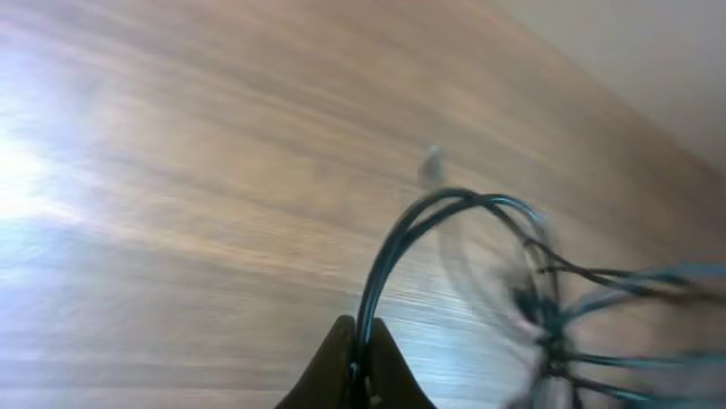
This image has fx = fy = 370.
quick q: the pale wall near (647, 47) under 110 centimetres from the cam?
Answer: yes
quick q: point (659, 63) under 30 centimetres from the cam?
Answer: no
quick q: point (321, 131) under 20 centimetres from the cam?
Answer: no
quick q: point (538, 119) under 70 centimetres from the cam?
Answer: yes
